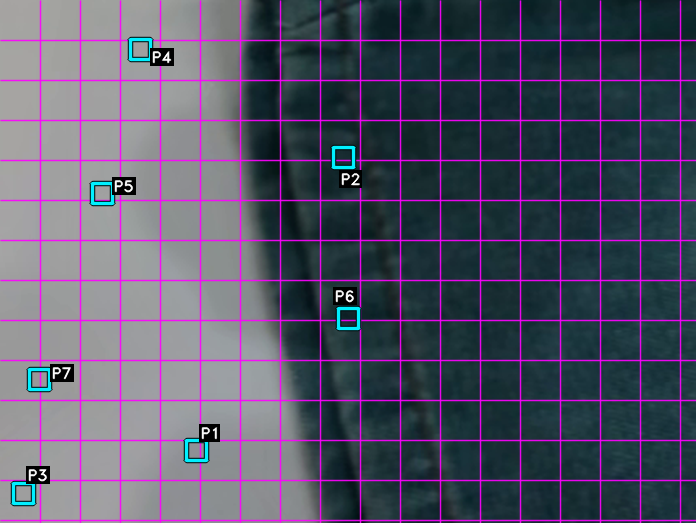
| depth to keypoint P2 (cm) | 22.3 |
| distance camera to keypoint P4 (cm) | 23.4 |
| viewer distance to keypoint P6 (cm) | 21.6 |
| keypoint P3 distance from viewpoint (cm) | 20.0 |
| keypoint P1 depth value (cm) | 20.6 |
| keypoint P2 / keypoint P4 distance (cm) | 5.7 |
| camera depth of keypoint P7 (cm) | 20.7 |
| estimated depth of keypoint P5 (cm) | 22.2 |
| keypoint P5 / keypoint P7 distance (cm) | 4.4 |
